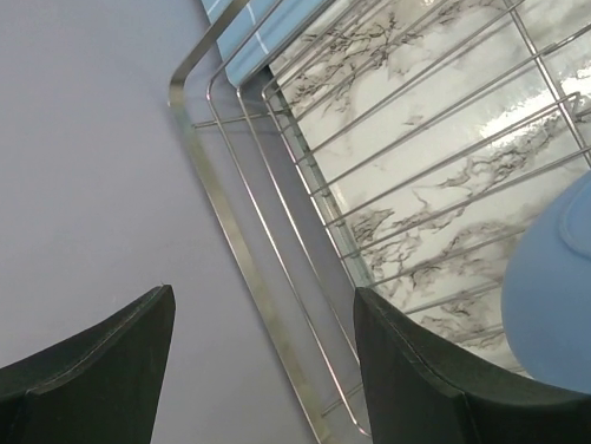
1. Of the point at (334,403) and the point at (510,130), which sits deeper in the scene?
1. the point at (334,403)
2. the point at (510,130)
1
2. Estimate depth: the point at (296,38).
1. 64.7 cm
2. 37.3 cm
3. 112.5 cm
2
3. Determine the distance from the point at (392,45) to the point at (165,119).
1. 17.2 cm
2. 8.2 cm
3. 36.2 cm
1
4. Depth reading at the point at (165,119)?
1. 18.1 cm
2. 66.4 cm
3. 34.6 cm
3
